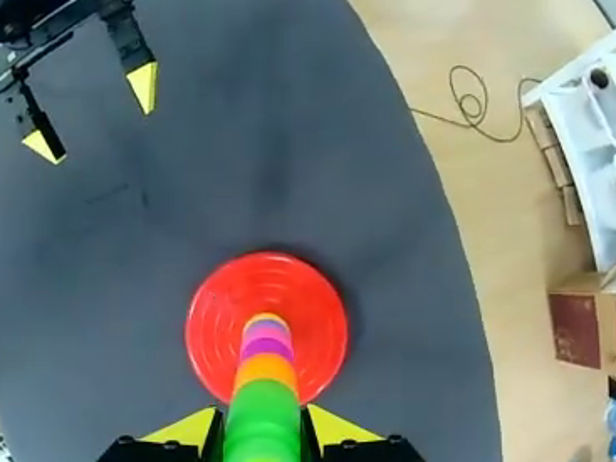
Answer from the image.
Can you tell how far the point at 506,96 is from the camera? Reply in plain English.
About 126.6 cm from the camera.
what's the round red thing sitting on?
It's sitting on the dark grey surface.
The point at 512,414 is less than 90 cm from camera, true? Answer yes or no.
No.
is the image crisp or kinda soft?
Soft and a bit blurry
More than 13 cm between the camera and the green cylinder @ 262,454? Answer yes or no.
No.
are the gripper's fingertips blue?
No, they're yellow
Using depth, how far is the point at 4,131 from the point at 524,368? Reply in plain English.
165.2 cm
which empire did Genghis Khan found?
He founded the Mongol Empire.
